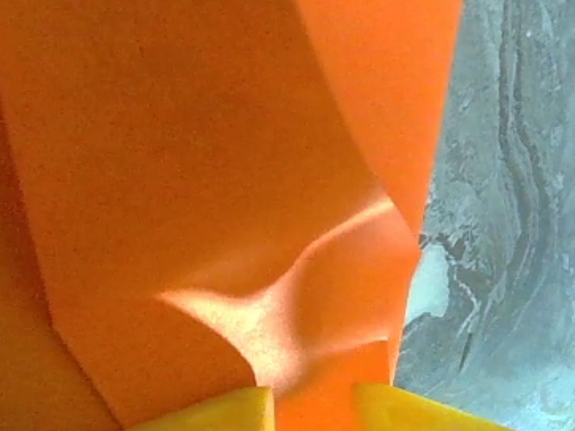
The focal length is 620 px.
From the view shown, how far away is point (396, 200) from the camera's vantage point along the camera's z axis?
0.333ft

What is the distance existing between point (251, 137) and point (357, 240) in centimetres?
2.8

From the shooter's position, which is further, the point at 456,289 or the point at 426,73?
the point at 456,289

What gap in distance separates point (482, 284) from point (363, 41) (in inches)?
3.02

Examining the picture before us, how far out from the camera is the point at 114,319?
0.070 meters

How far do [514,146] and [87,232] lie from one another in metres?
0.095

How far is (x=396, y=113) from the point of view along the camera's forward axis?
0.094m

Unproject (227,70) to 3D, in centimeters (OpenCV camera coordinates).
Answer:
(-0.7, -1.6, 6.8)

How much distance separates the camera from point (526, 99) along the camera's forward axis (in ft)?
0.412

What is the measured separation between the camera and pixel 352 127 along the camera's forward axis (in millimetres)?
87

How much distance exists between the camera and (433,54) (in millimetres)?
95

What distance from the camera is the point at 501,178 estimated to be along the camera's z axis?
0.423 ft

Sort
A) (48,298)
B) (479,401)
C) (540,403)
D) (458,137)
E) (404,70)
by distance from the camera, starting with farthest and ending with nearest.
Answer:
(540,403) → (479,401) → (458,137) → (404,70) → (48,298)

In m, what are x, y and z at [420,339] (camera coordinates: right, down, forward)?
(0.027, 0.025, 0.127)

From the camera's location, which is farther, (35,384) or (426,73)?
(426,73)

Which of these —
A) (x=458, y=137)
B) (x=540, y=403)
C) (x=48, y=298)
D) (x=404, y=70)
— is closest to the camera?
(x=48, y=298)

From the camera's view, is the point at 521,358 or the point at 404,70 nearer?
the point at 404,70

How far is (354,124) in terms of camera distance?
0.285ft

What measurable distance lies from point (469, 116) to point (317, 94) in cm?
4.4

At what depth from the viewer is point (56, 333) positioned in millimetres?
66

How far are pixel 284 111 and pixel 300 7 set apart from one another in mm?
13

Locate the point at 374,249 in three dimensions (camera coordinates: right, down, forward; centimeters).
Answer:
(1.4, 0.5, 9.8)
